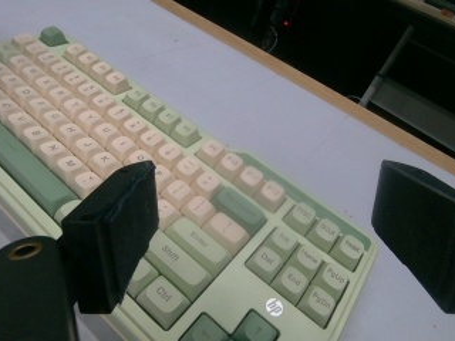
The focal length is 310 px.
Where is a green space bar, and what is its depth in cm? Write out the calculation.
Pixel: (34, 178)
Opposite edges: (3, 165), (23, 145)
Span in the image = sqrt((23 - 3)**2 + (165 - 145)**2) = 28 px
Actual span ~ 1.7 cm
Depth = focal length * actual span / span in the image = 310 * 1.7 / 28 = 18.8 cm
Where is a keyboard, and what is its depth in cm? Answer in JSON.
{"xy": [255, 266], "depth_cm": 18.6}
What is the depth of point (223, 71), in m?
0.42
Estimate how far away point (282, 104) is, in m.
0.40
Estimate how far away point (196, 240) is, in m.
0.18
